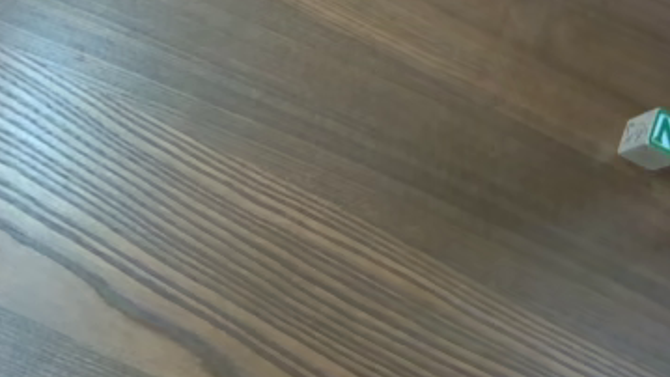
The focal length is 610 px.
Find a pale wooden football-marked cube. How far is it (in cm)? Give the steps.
Pixel: (656, 139)
Opposite edges: (644, 167), (669, 113)
Size in pixels = sqrt((669 - 644)**2 + (167 - 113)**2) = 60 px
Physical size ~ 4.0 cm
Depth = focal length * physical size / size in pixels = 610 * 4.0 / 60 = 40.7 cm
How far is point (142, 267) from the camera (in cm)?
39.2
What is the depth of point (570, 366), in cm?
40.6
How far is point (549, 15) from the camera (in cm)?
45.3
